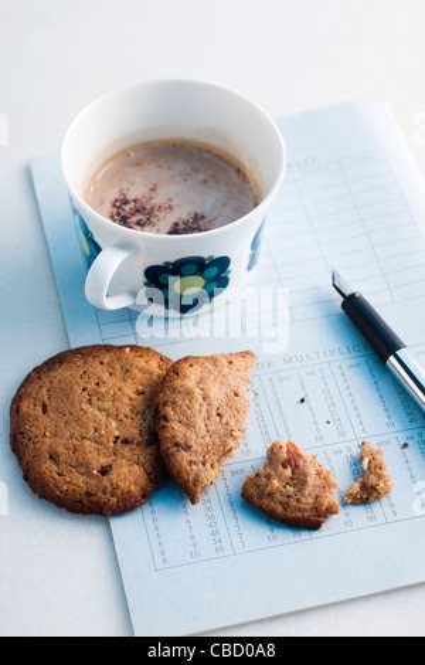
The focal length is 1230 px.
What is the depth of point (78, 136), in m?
0.474
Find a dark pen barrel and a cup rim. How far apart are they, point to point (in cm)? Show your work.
Dark pen barrel: pixel (371, 326), depth ≈ 47.8 cm
Cup rim: pixel (179, 236), depth ≈ 44.3 cm
Difference across the image ≈ 8.1 cm
Depth difference = 47.8 - 44.3 = 3.5 cm
Distance = √(difference across the image² + depth difference²) = √(8.1² + 3.5²) = 8.8 cm
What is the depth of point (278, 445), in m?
0.450
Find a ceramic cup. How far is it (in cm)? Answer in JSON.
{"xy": [172, 255], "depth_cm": 45.1}
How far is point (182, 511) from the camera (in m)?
0.444
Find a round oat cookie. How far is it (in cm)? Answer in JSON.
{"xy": [91, 428], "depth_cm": 45.2}
